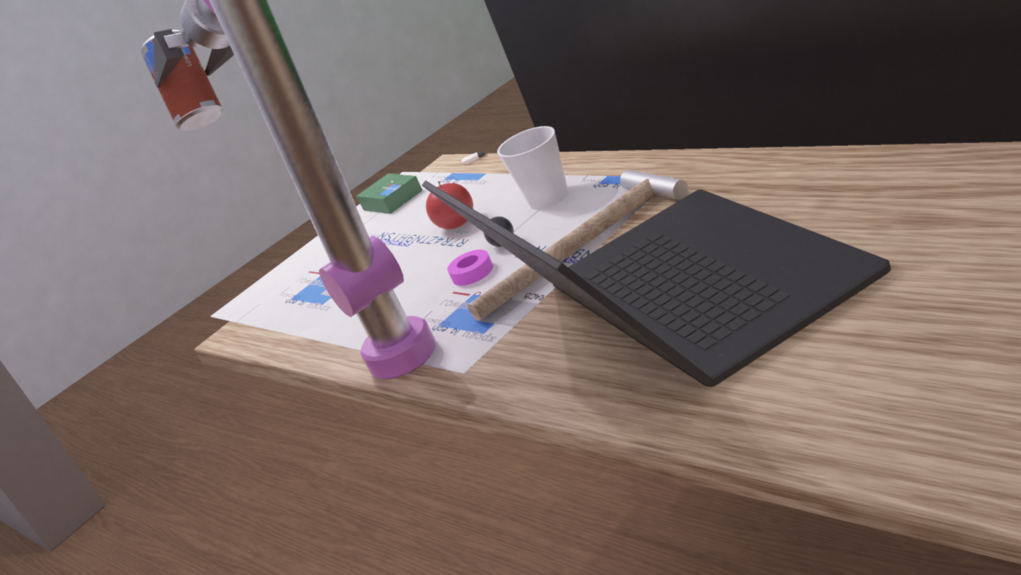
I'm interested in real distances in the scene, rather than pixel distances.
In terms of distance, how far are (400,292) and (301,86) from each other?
17.28 inches

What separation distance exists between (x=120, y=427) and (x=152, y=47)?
2.34 meters

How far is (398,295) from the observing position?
1.49 meters

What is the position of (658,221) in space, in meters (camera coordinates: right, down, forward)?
(0.188, -0.084, 1.356)

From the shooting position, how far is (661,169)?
1.51 m

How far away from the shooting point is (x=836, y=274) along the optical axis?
1106 mm

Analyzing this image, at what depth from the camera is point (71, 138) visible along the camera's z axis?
3.83 metres

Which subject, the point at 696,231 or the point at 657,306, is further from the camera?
the point at 696,231

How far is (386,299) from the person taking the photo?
127.0 centimetres

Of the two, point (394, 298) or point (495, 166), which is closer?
point (394, 298)

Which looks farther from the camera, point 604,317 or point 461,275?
point 461,275

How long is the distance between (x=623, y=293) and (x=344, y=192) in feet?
1.11

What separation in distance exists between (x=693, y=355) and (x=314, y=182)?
0.45 m

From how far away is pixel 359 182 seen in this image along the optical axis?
4.63 meters

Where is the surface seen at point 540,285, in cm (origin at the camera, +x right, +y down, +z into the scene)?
(3.8, -0.2, 135.6)

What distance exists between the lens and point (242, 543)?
2.66 m

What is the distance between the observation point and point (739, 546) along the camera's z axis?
6.667 ft
